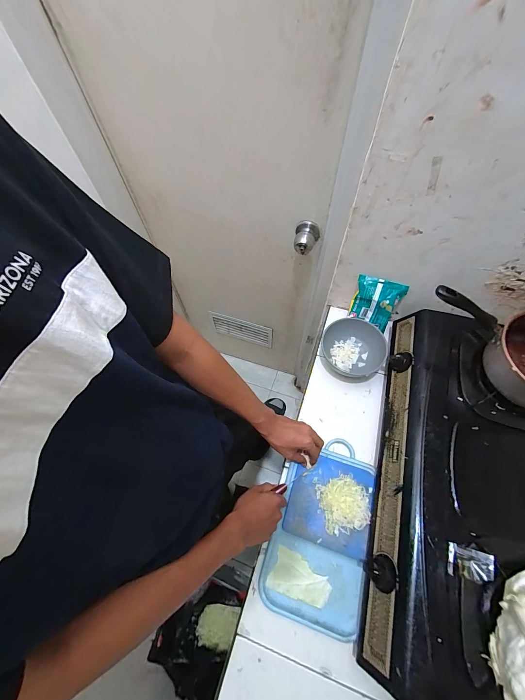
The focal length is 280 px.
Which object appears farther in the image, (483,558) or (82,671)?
(483,558)

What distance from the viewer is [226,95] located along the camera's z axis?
62.0 cm

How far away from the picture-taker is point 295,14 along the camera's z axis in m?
0.441

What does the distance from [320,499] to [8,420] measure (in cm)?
55.9

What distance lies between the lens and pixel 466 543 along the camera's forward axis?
0.464 m

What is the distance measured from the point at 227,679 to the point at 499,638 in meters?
0.441

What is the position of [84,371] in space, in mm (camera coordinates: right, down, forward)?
(-144, 17, 227)

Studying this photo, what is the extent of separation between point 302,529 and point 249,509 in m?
0.150

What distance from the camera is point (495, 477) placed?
51.5cm

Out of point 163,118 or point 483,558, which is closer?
point 483,558

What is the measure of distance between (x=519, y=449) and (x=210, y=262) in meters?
0.955

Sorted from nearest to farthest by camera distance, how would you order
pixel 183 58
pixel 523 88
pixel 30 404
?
pixel 30 404 → pixel 523 88 → pixel 183 58

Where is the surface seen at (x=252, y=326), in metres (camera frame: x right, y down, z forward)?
(-0.048, -0.105, 1.285)

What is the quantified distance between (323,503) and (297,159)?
2.470 feet

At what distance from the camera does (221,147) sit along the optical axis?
2.349 ft

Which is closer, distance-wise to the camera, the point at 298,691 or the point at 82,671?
the point at 82,671

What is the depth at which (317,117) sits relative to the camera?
0.532 meters

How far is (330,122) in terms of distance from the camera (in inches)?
20.68

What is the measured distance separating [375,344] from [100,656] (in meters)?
0.723

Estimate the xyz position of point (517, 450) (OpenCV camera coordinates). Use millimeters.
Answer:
(480, 189, 529)

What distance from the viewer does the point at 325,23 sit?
0.436 meters

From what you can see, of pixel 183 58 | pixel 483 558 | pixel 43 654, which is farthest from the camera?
pixel 183 58

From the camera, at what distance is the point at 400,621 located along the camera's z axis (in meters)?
0.439
